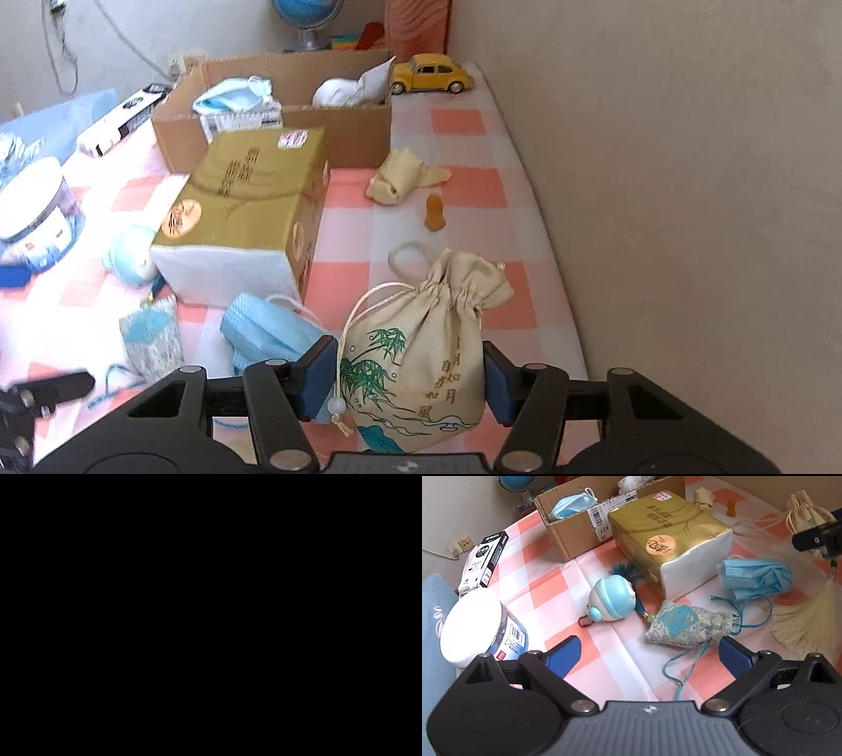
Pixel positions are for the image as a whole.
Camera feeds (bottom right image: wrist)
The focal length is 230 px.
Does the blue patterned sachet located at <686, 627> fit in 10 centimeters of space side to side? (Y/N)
Y
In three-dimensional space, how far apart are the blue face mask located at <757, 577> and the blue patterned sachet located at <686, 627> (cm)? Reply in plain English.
approx 8.8 centimeters
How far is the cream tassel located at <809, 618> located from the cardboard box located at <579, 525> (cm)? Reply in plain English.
My estimate is 30.6 centimeters.
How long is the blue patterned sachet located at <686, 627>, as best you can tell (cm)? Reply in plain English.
Around 8.2 centimeters long.
